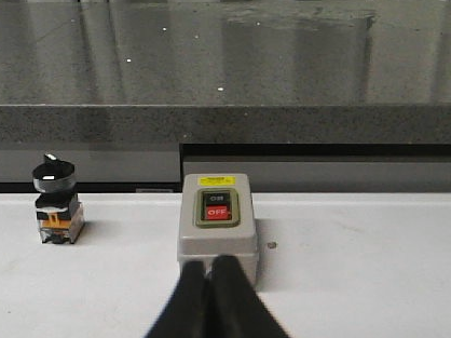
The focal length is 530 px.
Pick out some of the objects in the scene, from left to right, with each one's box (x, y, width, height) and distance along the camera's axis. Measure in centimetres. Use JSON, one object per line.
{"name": "small black orange device", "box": [32, 153, 52, 91], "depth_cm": 44.1}
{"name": "gray box", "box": [177, 173, 82, 111], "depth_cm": 37.7}

